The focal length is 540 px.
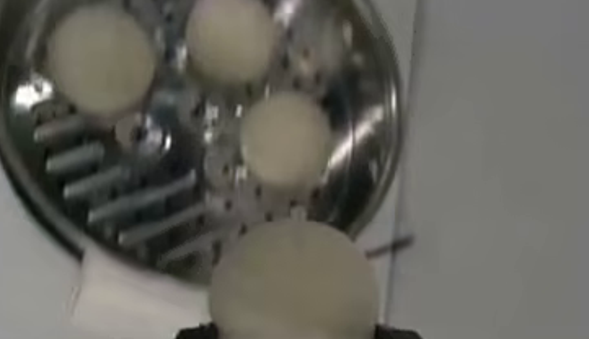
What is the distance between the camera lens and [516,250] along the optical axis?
70.6 cm

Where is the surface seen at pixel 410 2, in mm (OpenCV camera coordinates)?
(159, -230, 767)

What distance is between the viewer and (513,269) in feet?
2.275

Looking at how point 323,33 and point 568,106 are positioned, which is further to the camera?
point 568,106

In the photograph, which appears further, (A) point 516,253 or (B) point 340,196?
(A) point 516,253

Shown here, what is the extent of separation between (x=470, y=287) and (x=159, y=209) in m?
0.428

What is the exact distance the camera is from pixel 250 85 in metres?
0.457

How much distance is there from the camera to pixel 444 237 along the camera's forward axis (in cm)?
66.8

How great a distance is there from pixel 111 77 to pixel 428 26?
48.7 cm

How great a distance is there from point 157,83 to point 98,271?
0.558ft

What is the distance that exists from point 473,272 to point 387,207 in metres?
0.141

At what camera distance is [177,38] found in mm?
439

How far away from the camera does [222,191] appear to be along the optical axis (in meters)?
0.422

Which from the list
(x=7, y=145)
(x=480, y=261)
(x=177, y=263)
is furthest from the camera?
(x=480, y=261)

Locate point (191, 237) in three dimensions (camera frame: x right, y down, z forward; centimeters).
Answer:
(-7.9, 5.2, 40.3)

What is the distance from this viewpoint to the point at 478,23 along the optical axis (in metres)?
0.791

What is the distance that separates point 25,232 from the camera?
48.1cm

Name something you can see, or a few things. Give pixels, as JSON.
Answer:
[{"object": "bun", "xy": [291, 292]}]
